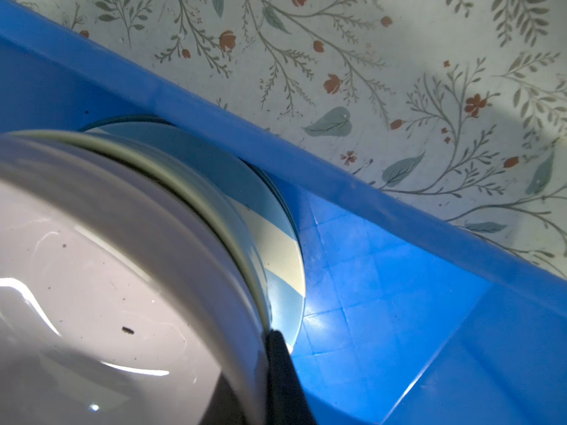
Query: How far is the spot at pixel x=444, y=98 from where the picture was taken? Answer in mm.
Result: 179
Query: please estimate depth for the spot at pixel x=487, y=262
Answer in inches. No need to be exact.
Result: 4
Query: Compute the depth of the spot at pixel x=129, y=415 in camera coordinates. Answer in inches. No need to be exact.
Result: 5
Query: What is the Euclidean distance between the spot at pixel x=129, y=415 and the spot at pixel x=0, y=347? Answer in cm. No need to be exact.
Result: 7
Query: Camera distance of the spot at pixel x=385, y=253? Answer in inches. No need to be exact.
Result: 8
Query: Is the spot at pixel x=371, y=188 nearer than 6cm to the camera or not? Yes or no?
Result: no
